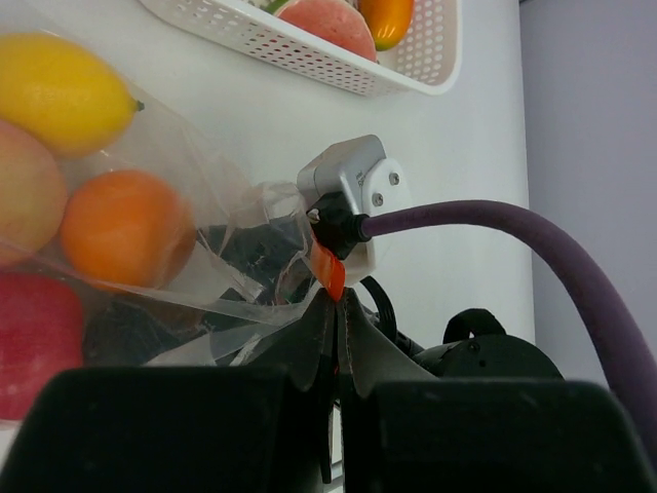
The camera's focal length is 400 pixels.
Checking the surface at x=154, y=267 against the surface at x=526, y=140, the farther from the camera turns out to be the surface at x=526, y=140.
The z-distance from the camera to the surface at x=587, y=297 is 7.7 cm.
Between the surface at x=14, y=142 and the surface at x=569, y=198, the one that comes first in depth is the surface at x=14, y=142.
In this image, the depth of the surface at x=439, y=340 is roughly 52.7 cm.
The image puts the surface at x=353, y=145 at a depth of 16.9 cm.
